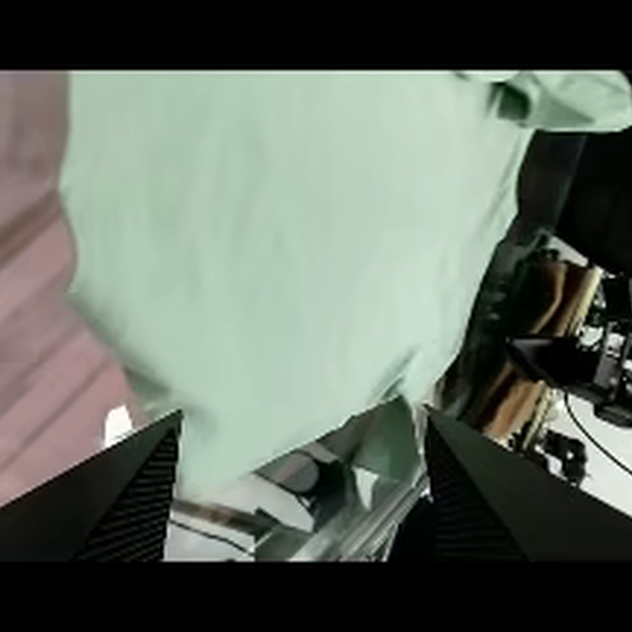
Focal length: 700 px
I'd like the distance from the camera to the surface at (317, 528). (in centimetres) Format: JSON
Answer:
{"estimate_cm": 63.2}
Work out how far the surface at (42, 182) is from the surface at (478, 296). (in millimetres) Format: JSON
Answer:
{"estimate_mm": 738}
